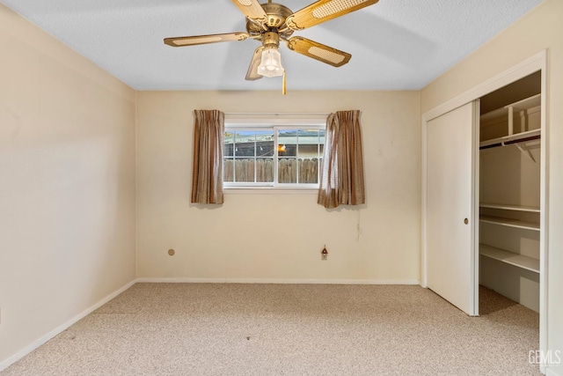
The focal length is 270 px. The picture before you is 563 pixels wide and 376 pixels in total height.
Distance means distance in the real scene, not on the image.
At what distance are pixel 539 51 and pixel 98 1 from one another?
2.87 meters

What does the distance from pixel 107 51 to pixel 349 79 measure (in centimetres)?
233

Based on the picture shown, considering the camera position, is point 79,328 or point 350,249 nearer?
point 79,328

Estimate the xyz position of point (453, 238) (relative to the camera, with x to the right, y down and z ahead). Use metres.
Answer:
(1.70, 0.50, 2.63)

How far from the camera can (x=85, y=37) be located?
2111 mm

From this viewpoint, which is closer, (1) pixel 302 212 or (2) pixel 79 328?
(2) pixel 79 328

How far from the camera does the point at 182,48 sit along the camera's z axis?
2271mm

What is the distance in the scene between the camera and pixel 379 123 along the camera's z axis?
10.6 ft

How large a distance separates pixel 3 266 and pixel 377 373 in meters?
2.52

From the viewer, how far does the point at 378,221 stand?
322 centimetres

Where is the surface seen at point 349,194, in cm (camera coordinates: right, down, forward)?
(79, 7, 310)

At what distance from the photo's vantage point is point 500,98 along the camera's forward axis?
9.19 ft

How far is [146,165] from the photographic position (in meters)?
3.26

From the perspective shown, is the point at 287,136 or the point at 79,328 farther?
the point at 287,136

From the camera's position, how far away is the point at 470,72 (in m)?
2.38

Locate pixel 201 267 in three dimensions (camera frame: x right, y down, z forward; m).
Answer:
(-0.98, 0.97, 3.26)

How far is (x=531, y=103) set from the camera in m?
2.36

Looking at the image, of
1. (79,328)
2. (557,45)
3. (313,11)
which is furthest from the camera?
(79,328)

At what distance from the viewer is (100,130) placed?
262 centimetres

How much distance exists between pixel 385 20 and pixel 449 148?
1460 mm

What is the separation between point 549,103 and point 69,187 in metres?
3.55

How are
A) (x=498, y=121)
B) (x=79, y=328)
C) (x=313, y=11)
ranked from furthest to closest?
(x=498, y=121) → (x=79, y=328) → (x=313, y=11)

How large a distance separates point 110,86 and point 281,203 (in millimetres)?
2224
